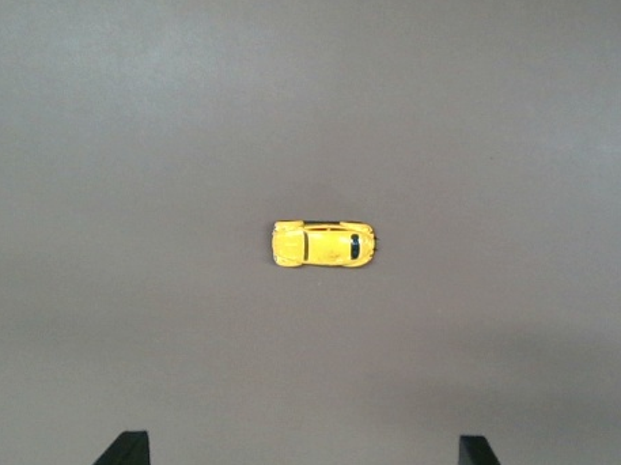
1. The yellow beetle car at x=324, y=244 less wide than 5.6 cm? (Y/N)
Y
